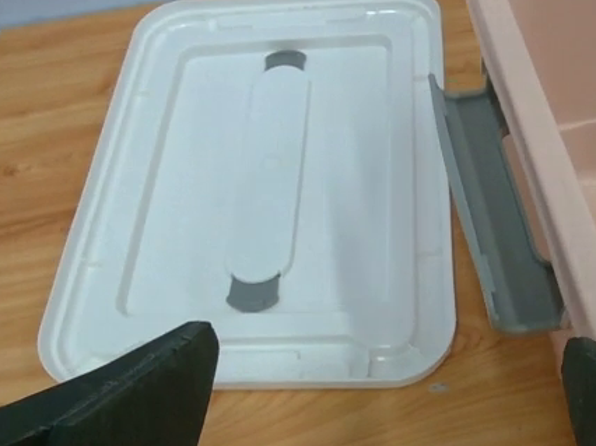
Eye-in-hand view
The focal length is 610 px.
lateral correction for the white lid at (262, 225)	Left
forward reach from fingertips to the white lid at (262, 225)	6.5 inches
